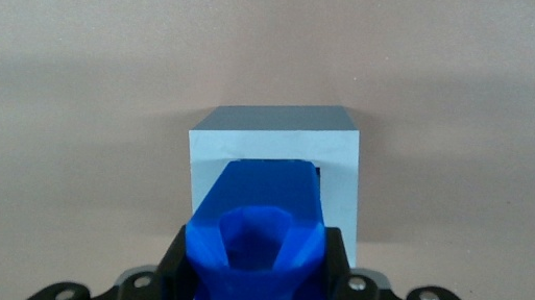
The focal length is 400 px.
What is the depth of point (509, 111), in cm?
28.8
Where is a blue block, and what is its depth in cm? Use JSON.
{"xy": [256, 234], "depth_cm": 14.4}
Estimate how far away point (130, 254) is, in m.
0.307
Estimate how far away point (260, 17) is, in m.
0.279
